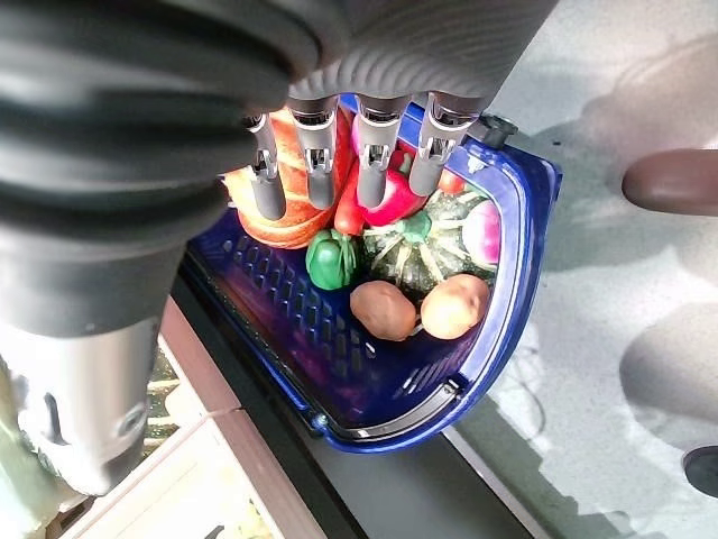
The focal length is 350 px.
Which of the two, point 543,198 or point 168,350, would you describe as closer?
point 543,198

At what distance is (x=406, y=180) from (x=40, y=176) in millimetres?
383

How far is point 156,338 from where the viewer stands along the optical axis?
6.3 cm

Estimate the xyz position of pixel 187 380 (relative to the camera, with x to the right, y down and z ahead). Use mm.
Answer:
(-147, 87, 339)

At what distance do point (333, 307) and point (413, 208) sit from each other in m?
0.171

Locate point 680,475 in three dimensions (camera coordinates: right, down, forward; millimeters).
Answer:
(482, 266, 500)

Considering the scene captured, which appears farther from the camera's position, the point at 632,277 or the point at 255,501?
the point at 632,277

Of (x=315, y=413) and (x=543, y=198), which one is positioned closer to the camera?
(x=543, y=198)

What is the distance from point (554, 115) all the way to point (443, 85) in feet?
1.673

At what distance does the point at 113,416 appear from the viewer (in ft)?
0.206

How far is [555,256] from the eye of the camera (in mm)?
525

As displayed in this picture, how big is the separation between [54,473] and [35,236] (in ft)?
1.651

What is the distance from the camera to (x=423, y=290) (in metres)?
0.456

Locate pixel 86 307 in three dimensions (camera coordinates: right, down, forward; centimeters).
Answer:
(-3.4, 0.2, 4.8)

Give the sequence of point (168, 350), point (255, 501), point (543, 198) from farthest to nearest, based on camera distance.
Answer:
point (168, 350), point (255, 501), point (543, 198)

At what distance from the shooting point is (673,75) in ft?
1.341

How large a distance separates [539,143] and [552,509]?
23.88 inches

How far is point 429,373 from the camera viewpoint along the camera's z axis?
37.4 cm

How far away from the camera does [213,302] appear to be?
0.436 metres

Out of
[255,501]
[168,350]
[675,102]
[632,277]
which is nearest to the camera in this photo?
[255,501]

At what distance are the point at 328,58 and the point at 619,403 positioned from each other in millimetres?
655

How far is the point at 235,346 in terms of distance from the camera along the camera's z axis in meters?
0.410

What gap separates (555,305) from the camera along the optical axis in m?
0.544
